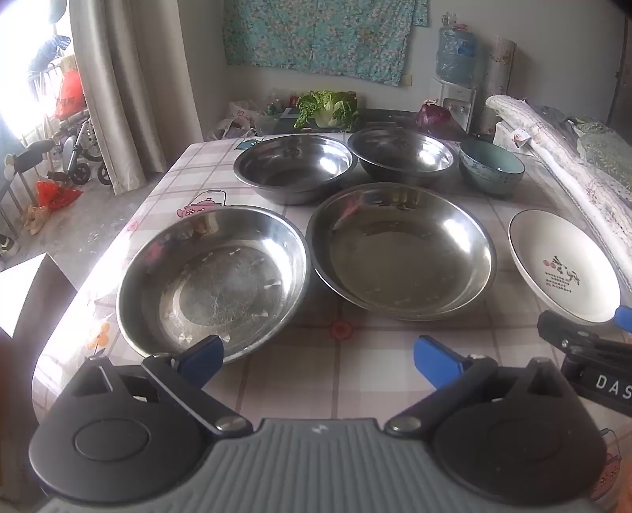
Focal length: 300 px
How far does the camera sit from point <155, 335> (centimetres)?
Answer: About 23.4 cm.
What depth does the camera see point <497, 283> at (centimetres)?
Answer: About 27.6 cm from the camera.
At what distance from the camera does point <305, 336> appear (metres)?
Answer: Close to 0.246 m.
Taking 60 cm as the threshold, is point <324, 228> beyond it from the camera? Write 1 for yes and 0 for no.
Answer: 0
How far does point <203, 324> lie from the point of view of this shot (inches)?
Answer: 10.1 in, roughly.
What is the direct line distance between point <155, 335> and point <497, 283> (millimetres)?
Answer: About 347 mm, straight-line.
